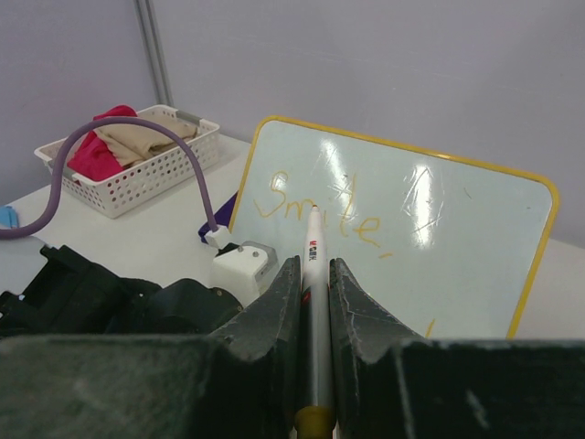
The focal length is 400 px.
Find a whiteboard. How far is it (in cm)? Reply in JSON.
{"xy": [440, 219], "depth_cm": 39.7}
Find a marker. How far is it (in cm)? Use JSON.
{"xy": [315, 416], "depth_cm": 8.3}
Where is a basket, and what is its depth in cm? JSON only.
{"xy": [116, 194], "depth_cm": 69.6}
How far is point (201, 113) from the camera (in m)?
1.014
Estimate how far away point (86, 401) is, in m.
0.031
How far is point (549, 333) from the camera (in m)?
0.545
